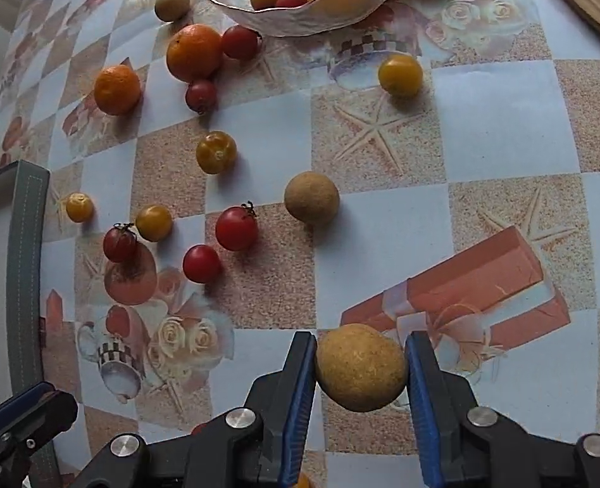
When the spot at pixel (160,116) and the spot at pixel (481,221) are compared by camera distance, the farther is the spot at pixel (160,116).
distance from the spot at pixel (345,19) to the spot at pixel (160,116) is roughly 14 centimeters
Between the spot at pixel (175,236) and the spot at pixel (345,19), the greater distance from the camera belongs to the spot at pixel (175,236).
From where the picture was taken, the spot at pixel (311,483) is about 17 centimeters away.
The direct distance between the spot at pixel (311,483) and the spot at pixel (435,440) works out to 14 centimeters.
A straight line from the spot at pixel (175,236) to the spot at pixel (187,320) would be 5 centimeters long.
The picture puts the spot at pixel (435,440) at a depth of 7 centimeters.
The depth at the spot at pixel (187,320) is 21 centimeters.
